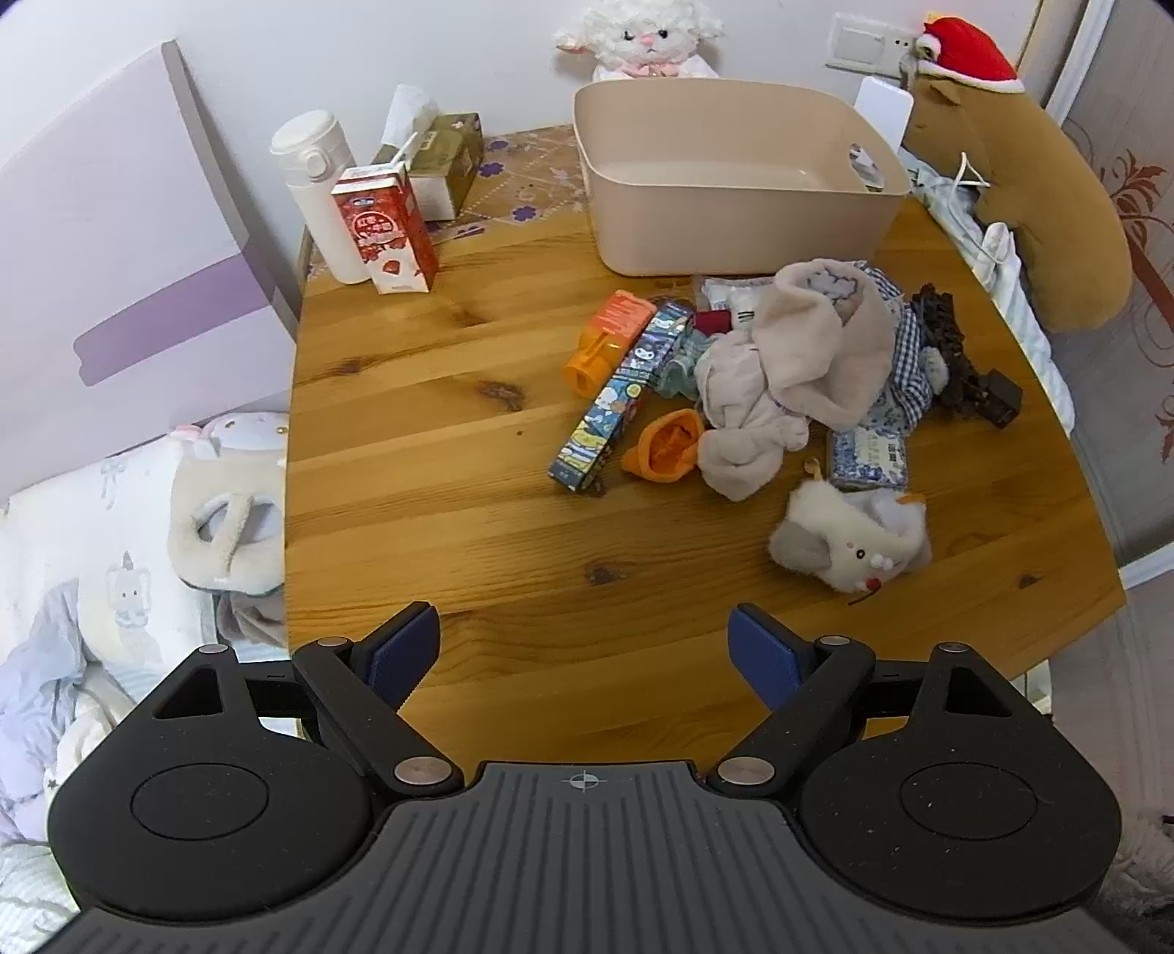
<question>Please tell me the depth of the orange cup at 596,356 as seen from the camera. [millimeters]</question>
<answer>I'd estimate 394 millimeters.</answer>
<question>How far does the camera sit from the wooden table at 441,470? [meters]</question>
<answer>The camera is 0.413 meters from the wooden table at 441,470.</answer>
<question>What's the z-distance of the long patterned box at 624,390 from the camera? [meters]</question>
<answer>0.392 meters or so.</answer>
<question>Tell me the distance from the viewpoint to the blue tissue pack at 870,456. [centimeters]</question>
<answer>The depth is 37.7 centimeters.</answer>
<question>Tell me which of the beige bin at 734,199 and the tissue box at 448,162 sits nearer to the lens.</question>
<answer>The beige bin.</answer>
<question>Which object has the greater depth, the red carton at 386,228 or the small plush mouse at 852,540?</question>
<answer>The red carton is the more distant one.</answer>
